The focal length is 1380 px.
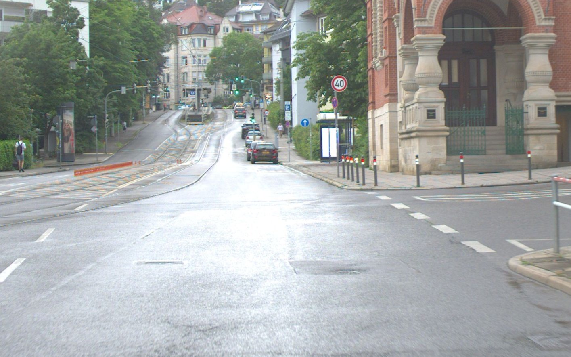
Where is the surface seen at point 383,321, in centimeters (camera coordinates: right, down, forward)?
(82, 119, 1166)

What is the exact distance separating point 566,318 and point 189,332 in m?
3.21

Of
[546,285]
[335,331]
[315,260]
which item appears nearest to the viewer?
[335,331]

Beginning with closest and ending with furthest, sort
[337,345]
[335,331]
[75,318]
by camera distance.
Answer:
1. [337,345]
2. [335,331]
3. [75,318]

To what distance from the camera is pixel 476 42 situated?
49.0 meters

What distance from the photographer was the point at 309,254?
18.0 meters

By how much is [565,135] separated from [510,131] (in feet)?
7.16

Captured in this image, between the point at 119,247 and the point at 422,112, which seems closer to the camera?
the point at 119,247

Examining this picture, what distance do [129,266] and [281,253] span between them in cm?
250

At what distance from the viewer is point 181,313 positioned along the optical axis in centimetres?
1187

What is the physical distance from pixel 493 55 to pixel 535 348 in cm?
3994

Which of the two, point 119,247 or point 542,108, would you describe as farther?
point 542,108

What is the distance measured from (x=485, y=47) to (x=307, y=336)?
1552 inches

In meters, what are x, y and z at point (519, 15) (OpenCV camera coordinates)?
(8.22, -5.66, 48.34)

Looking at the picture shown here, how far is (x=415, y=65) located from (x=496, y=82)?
14.5 ft

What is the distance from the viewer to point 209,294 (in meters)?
13.7

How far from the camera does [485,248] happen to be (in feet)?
60.7

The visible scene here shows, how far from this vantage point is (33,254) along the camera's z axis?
59.3 feet

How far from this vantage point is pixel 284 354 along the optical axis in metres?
9.86

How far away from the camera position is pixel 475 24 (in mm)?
45033

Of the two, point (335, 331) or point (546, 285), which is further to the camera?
point (546, 285)

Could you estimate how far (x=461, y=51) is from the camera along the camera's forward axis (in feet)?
161

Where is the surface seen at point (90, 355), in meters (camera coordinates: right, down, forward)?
(-1.38, 1.24, 9.86)
